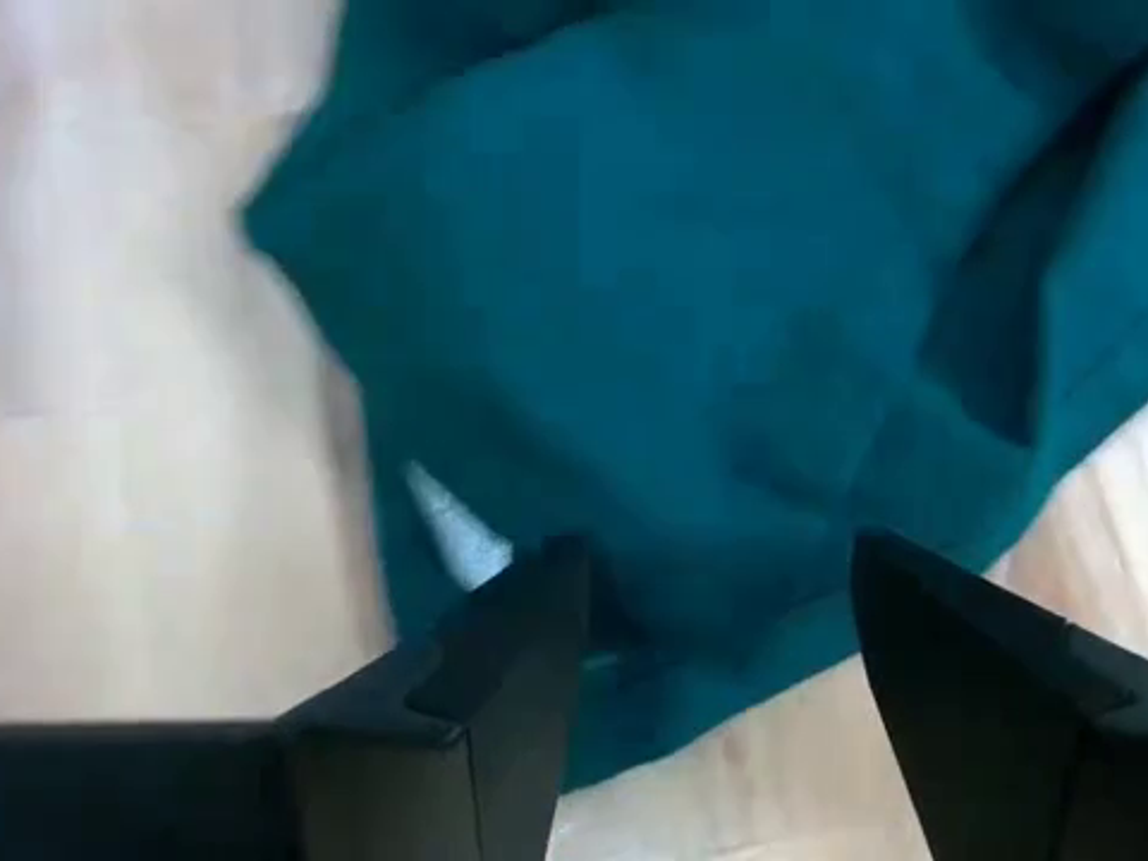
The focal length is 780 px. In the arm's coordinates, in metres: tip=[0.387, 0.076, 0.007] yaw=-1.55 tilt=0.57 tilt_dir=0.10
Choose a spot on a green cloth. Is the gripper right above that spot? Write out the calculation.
Green cloth: pixel (754, 264)
Where the gripper would land: (726, 568)
Gap right in the image ≈ 0.005 m
Gap up in the image ≈ 0.052 m
Image right, in the arm's axes = (cos(yaw), sin(yaw)) = (cos(-1.55), sin(-1.55)) = (0.021, -1.000)
Image up, in the arm's axes = (-sin(yaw), cos(yaw)) = (1.000, 0.021)
Move = gap right × image right + gap up × image up = 0.005 × (0.021, -1.000) + 0.052 × (1.000, 0.021) = (0.052, -0.004) m
New position = tip + move = (0.387, 0.076) + (0.052, -0.004) = (0.439, 0.072) m
Length of the move = √(0.052² + (-0.004)²) = 0.052 m
Lined up (within 0.02 m)? 0.052 ≥ 0.02, so no
